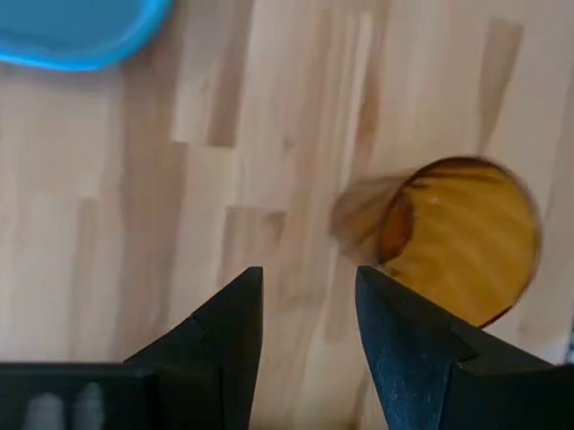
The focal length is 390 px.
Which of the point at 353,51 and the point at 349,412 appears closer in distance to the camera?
the point at 353,51

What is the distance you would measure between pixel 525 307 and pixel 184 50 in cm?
35.5

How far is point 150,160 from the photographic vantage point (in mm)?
273

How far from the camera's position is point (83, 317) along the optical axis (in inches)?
10.81

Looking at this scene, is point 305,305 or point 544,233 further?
point 544,233

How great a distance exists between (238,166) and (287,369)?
6.54 inches

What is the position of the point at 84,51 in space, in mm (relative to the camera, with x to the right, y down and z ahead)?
(-131, -105, 246)

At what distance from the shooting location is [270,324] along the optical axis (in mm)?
303

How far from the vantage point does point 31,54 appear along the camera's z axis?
0.237m

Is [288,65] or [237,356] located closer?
[237,356]

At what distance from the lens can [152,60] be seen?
266 millimetres

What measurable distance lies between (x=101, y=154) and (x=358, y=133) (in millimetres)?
188

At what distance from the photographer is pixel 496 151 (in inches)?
12.77

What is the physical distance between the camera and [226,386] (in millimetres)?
61

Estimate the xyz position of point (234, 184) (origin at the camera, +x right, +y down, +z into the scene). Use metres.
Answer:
(-0.038, -0.022, 0.286)

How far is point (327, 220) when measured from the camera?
303 millimetres

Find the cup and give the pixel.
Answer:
(453,245)

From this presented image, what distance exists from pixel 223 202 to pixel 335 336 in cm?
14.1
